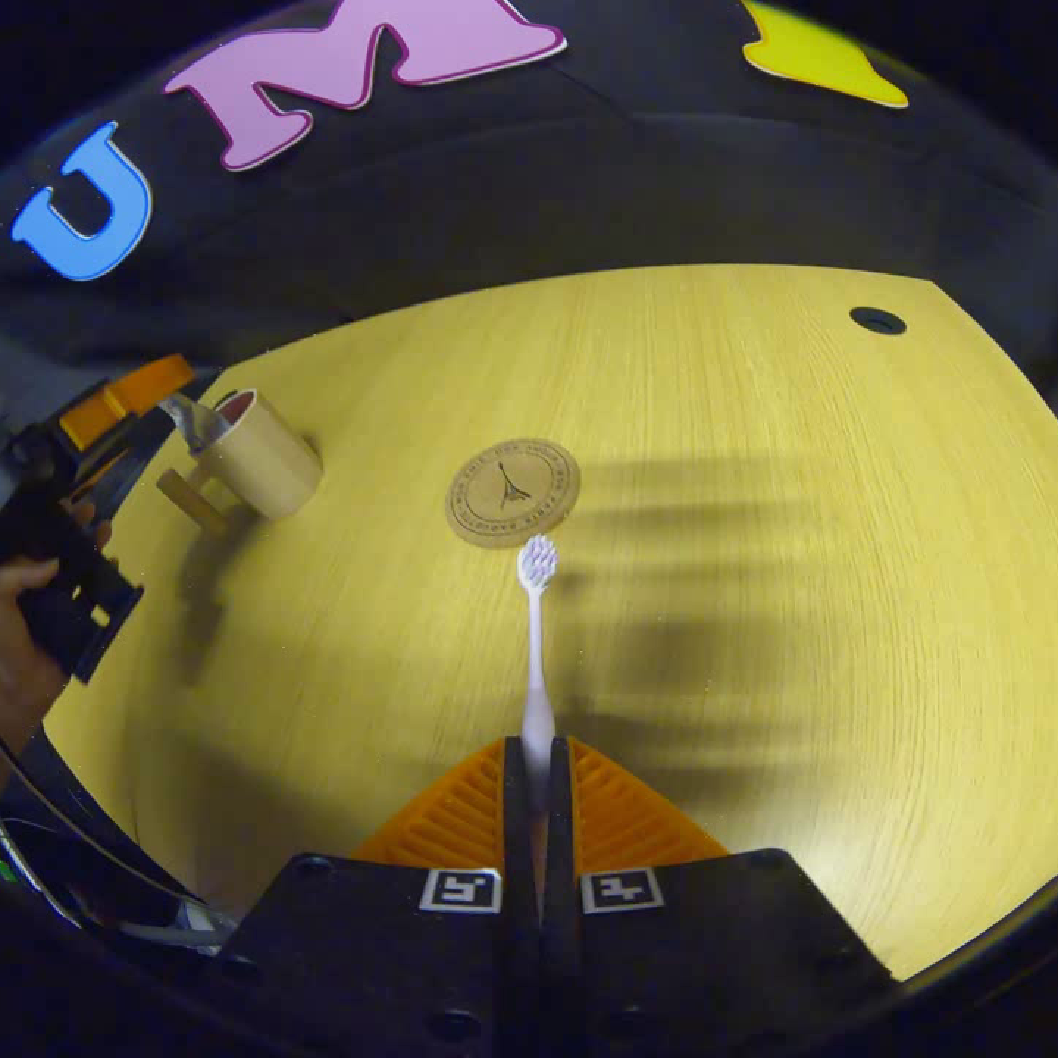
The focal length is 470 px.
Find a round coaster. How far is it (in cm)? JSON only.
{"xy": [512, 494], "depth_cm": 30.9}
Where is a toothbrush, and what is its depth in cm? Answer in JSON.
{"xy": [538, 553], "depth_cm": 19.7}
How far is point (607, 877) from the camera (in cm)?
6.4
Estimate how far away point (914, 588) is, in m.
0.19
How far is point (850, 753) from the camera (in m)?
0.16
